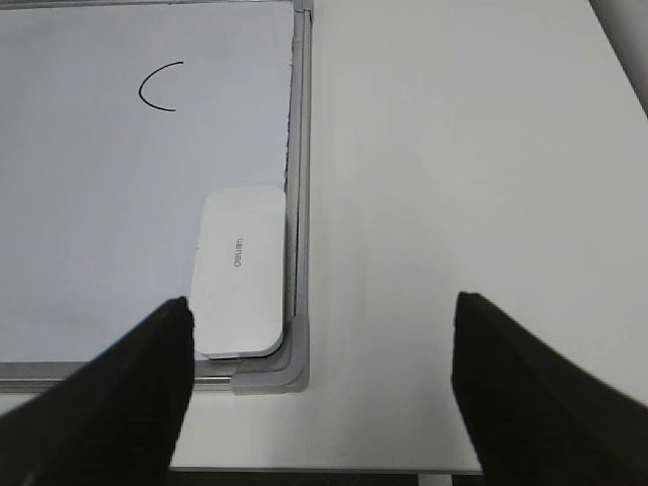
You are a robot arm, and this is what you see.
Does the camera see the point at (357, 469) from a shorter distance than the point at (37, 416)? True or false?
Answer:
false
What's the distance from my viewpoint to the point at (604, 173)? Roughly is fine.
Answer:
~0.39 metres
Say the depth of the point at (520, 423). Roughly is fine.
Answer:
~0.09 metres
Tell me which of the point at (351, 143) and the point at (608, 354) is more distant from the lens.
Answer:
the point at (351, 143)
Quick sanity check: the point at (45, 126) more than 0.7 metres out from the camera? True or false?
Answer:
false
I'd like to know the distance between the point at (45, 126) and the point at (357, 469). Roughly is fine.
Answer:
~0.38 metres
